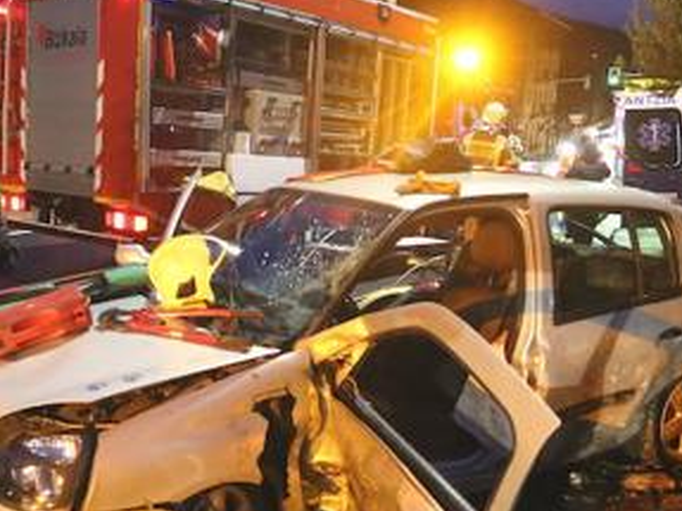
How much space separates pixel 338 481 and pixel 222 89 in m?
5.15

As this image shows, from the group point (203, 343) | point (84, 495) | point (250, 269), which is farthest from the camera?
point (250, 269)

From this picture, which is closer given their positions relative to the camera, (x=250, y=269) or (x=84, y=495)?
(x=84, y=495)

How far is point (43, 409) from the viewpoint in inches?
95.5

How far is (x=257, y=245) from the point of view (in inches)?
143

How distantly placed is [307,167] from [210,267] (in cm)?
528

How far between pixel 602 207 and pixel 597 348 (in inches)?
26.7

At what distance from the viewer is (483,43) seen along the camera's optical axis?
10762 millimetres

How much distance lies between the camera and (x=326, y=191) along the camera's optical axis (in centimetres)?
378

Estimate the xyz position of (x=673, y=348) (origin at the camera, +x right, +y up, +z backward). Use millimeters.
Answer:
(1548, -441, -4053)

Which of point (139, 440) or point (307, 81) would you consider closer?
point (139, 440)

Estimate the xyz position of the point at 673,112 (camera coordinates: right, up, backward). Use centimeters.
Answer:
(480, 206, -1273)

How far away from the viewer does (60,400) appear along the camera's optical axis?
7.67 ft

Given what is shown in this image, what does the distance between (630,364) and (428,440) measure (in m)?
1.03

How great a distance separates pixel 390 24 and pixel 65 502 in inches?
313

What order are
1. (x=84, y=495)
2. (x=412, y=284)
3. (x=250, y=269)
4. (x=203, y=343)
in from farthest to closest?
(x=412, y=284) → (x=250, y=269) → (x=203, y=343) → (x=84, y=495)

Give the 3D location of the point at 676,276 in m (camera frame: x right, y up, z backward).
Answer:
(1.60, -0.11, -4.19)

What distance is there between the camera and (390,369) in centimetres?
390

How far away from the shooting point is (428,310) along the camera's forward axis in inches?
96.8

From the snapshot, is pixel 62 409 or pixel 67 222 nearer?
pixel 62 409

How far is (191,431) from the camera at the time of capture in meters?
2.42

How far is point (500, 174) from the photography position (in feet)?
14.0

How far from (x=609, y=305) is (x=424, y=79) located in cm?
668
